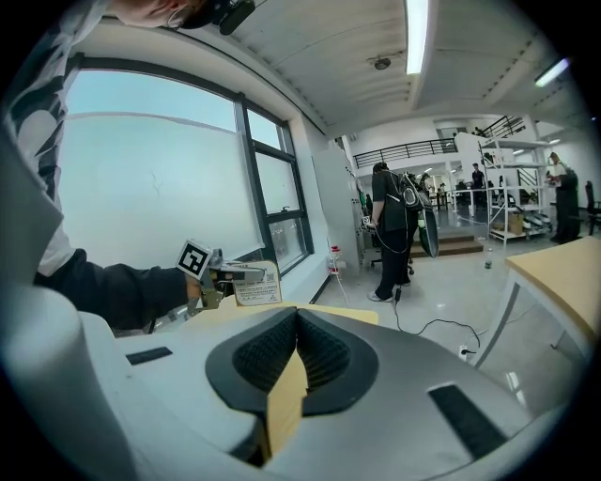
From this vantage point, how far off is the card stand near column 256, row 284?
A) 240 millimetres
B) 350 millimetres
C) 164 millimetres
B
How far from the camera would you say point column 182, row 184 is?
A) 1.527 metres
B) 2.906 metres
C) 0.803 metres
C
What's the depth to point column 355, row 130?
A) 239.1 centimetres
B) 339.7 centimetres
A
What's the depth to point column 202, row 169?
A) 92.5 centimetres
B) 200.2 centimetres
A
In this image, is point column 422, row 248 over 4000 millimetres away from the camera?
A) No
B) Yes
A
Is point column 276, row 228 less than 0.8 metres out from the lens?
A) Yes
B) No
B
